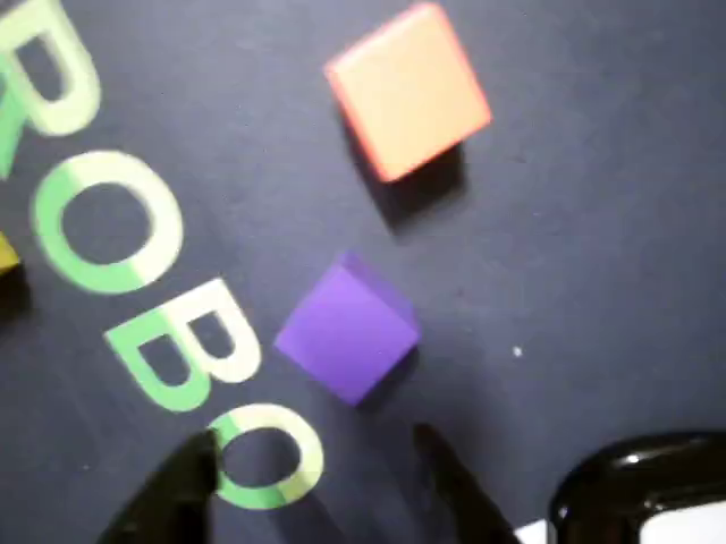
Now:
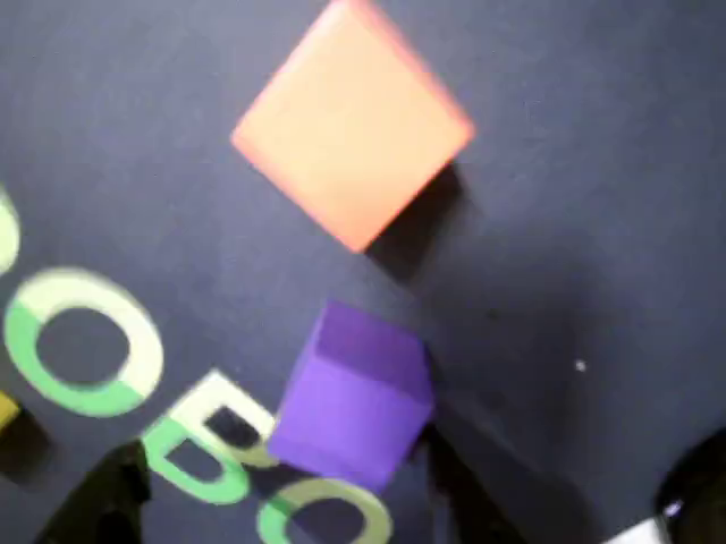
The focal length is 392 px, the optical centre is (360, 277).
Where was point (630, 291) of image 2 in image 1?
[564, 300]
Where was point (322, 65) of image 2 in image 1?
[409, 38]
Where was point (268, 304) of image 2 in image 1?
[284, 230]
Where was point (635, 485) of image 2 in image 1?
[534, 478]
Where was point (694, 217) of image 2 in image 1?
[622, 253]
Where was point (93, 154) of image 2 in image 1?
[189, 62]
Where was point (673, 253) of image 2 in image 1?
[601, 277]
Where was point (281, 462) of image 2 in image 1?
[243, 381]
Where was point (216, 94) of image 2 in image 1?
[304, 49]
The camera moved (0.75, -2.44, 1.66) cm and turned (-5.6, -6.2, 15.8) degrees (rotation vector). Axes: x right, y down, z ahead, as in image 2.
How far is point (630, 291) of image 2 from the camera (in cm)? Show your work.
Same point in image 1: (564, 300)
Lens distortion: small
Without the rotation = (564, 300) rotated by (5.6, 6.2, -15.8) degrees = (615, 196)
Disparity in y = 196 - 291 = -95 px
Pixels from centre = 196 - 277 = -81 px
Depth = (focal length × move down - pixels from centre × move ahead) / disparity = (392 × (-2.44) - (-81) × 1.66) / (-95) = (-956.48 - (-134.46)) / (-95) = -822.02 / (-95) = 8.7 cm
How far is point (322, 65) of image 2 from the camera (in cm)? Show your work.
Same point in image 1: (409, 38)
Lens distortion: small
Without the rotation = (409, 38) rotated by (5.6, 6.2, -15.8) degrees = (379, -32)
Disparity in y = -32 - 65 = -97 px
Pixels from centre = -32 - 277 = -309 px
Depth = (focal length × move down - pixels from centre × move ahead) / disparity = (392 × (-2.44) - (-309) × 1.66) / (-97) = (-956.48 - (-512.94)) / (-97) = -443.54 / (-97) = 4.6 cm
